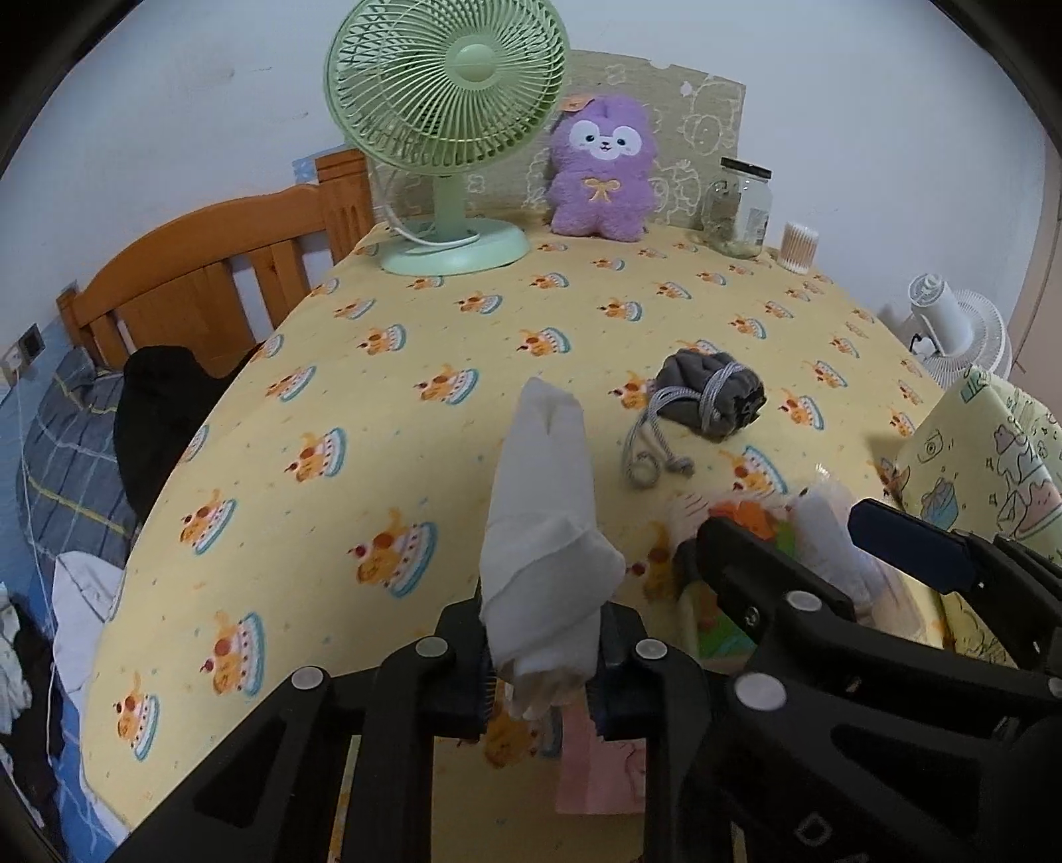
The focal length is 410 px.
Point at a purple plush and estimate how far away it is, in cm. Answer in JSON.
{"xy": [603, 148], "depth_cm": 38.6}
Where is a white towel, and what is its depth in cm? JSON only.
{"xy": [551, 570], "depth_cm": 7.1}
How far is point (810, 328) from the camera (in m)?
0.32
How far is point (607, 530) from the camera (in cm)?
17.2
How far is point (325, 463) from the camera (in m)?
0.20
